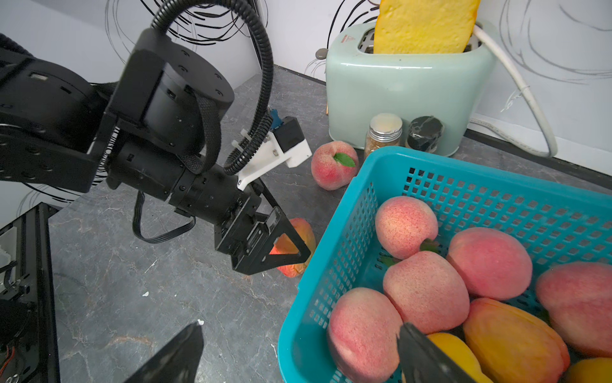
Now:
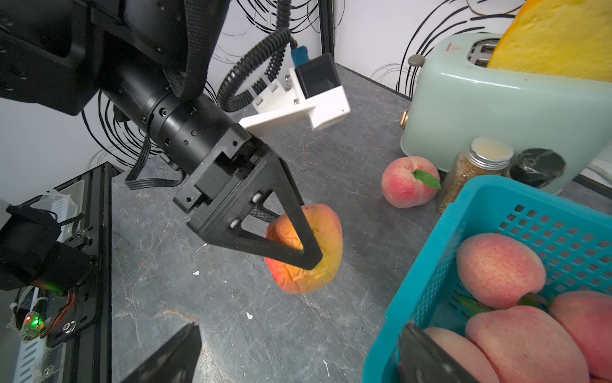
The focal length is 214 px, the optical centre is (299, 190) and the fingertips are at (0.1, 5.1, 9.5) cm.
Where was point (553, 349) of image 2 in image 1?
[435, 281]
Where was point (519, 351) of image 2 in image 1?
[413, 290]
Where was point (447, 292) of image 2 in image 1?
[373, 256]
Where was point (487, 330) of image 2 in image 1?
[392, 279]
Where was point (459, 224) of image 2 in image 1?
[364, 194]
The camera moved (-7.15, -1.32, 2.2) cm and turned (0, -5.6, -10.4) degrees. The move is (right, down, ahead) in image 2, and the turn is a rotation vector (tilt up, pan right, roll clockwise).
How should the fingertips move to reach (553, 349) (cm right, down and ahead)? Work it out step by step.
Match in image 1: (435, 281)
Lens distortion: small
Without the rotation = (435, 281) rotated by (0, 5.6, 10.4) degrees = (446, 314)
Disparity in x = 446 − 553 = -107 px
Pixels from centre = 446 − 299 = 147 px
Depth = (focal length × move right − pixels from centre × move ahead) ÷ disparity = (214 × (-7.15) − 147 × 2.2) ÷ (-107) = (-1530.1 − 323.4) ÷ (-107) = -1853.5 ÷ (-107) = 17.3 cm
Right of the camera ≈ 20.6 cm
Down from the camera ≈ 12.0 cm
From the fingertips = (right, down, depth) − fingertips = (20.6, 12.0, 17.3) − (0.1, 5.1, 9.5) = (20.5, 6.9, 7.8) cm
Between the fingers? no
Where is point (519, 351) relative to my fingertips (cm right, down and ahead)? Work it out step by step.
Match in image 1: (413, 290)
Lens distortion: small
Without the rotation = (413, 290) rotated by (0, 5.6, 10.4) degrees = (420, 317)
Disparity in x = 420 − 519 = -99 px
Pixels from centre = 420 − 299 = 121 px
Depth = (focal length × move right − pixels from centre × move ahead) ÷ disparity = (214 × (-7.15) − 121 × 2.2) ÷ (-99) = (-1530.1 − 266.2) ÷ (-99) = -1796.3 ÷ (-99) = 18.1 cm
Right of the camera ≈ 18.7 cm
Down from the camera ≈ 12.7 cm
From the fingertips = (right, down, depth) − fingertips = (18.7, 12.7, 18.1) − (0.1, 5.1, 9.5) = (18.6, 7.6, 8.6) cm
Between the fingers? no
